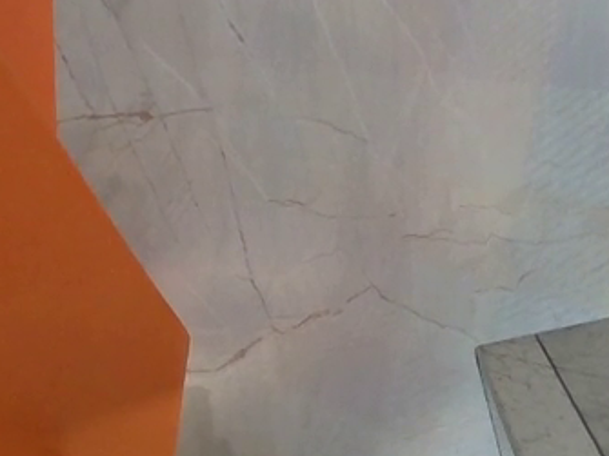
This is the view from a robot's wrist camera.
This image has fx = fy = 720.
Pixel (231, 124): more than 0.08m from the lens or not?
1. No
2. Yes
2.
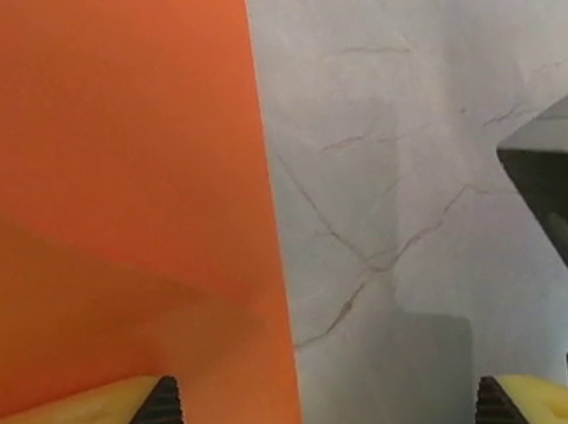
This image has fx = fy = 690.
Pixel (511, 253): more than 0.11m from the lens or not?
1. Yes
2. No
1.
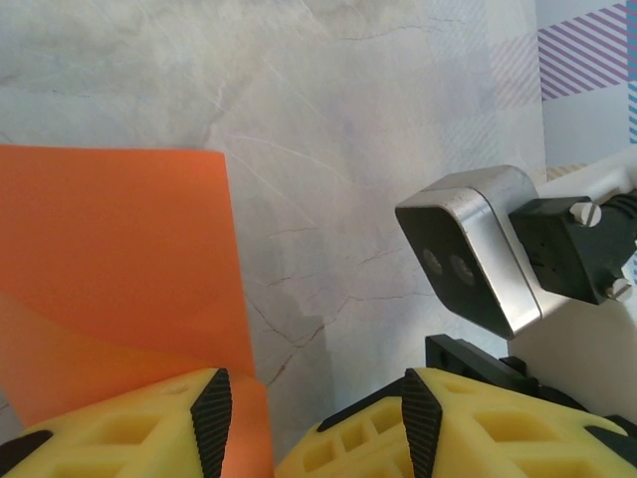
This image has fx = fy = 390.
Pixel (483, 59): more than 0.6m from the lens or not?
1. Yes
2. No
2.
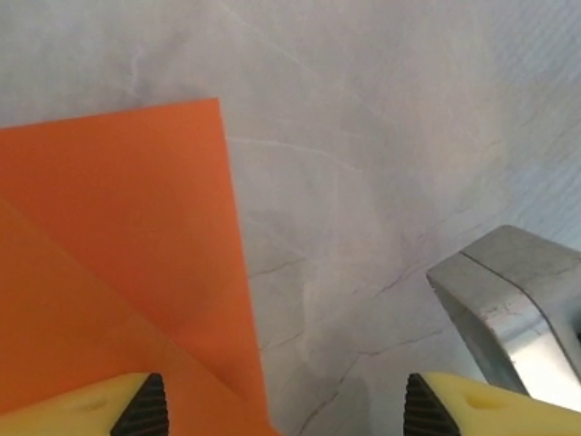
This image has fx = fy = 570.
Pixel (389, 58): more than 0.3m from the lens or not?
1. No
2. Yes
1.
